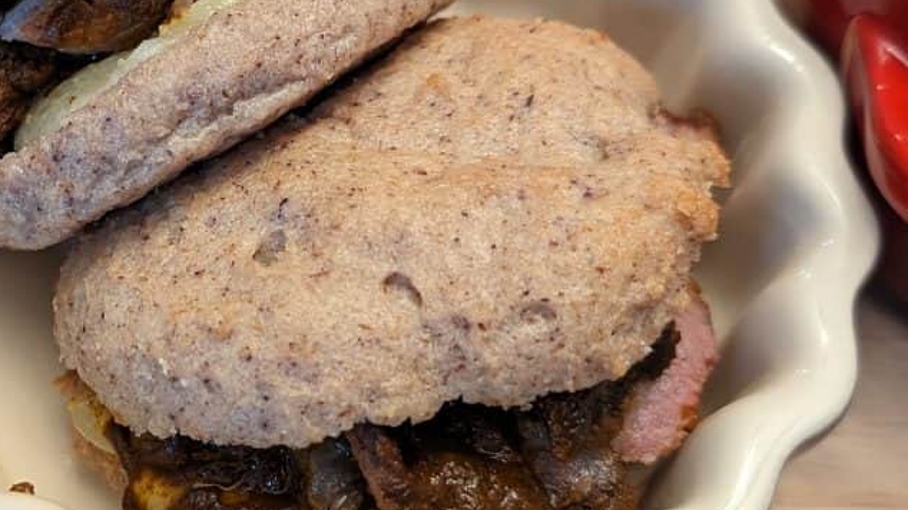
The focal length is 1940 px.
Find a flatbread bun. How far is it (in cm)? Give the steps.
Pixel: (406, 247)
Endpoints: (65, 357), (716, 146)
Size in the image = sqrt((716 - 65)**2 + (357 - 146)**2) = 684 px
True size ~ 8.2 cm
Depth = focal length * true size / size in the image = 1940 * 8.2 / 684 = 23.3 cm
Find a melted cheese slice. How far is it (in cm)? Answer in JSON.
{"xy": [208, 6], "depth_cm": 24.2}
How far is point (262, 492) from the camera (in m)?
0.24
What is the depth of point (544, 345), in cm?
22.4
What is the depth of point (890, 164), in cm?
24.8
